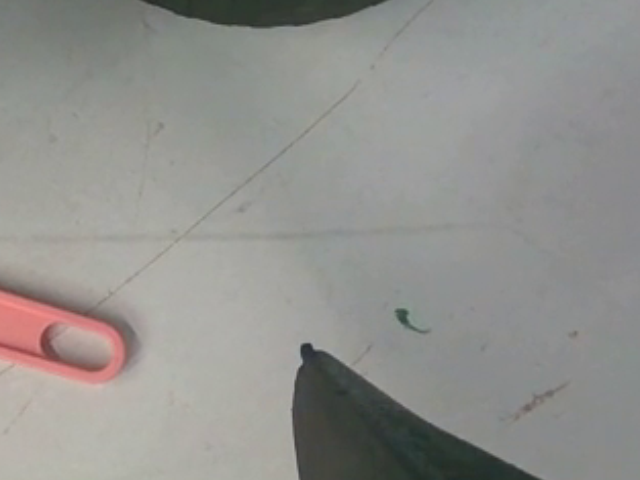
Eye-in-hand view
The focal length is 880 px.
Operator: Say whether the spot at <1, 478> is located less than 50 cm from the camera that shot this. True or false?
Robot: true
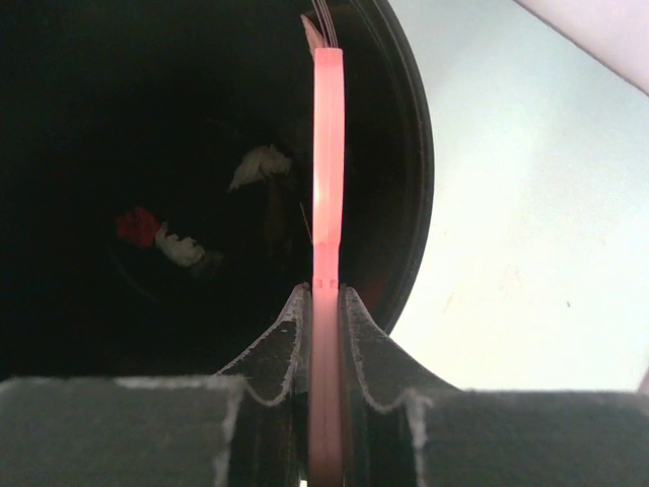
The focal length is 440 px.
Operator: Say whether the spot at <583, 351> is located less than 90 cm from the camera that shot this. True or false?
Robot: true
